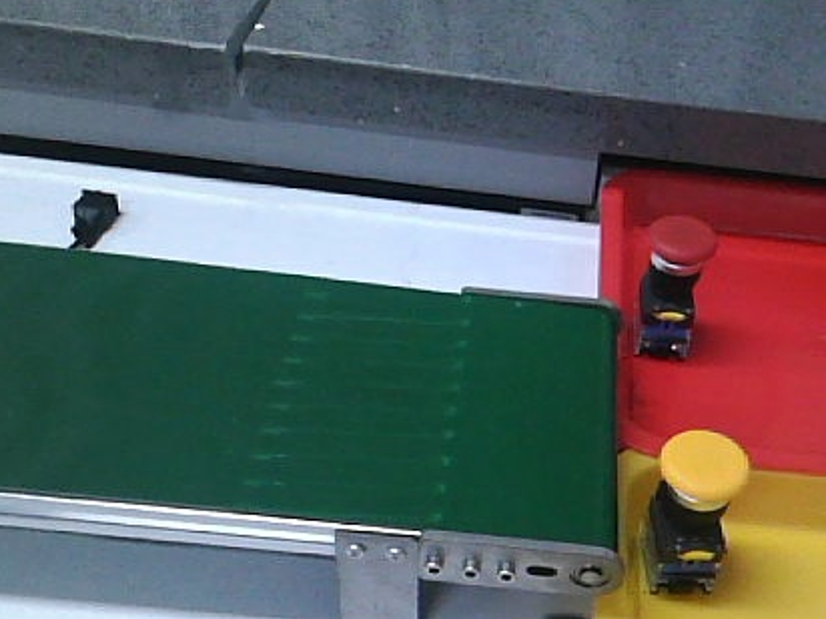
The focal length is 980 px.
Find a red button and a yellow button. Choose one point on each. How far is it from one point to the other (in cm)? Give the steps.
Red button: at (682, 241), depth ≈ 51.9 cm
Yellow button: at (704, 463), depth ≈ 41.0 cm
Gap across the image ≈ 11.3 cm
Depth gap = 51.9 - 41.0 = 10.9 cm
Straight-line distance = √(gap across the image² + depth gap²) = √(11.3² + 10.9²) = 15.7 cm
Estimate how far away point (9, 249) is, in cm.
47.1
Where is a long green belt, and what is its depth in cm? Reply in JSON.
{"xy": [267, 411], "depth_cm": 41.9}
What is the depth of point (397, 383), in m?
0.438
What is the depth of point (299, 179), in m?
0.658
